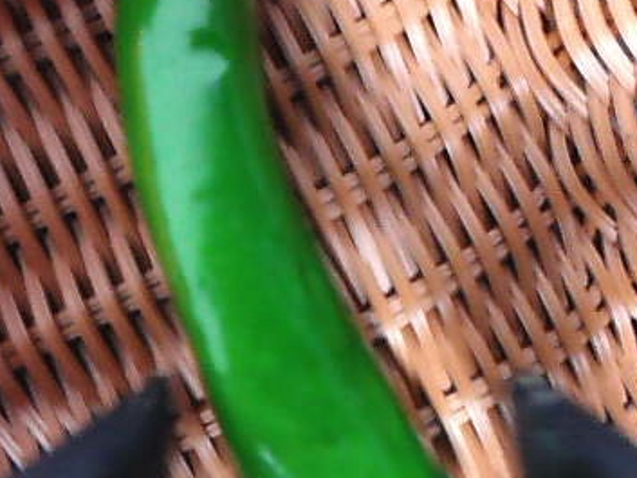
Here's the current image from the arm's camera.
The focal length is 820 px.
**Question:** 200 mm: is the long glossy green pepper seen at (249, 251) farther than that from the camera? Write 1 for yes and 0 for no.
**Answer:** 0

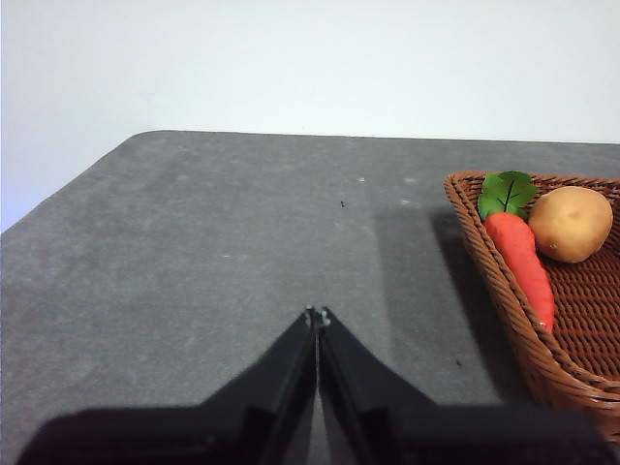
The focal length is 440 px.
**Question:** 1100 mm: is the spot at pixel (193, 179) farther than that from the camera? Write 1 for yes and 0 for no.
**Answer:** 0

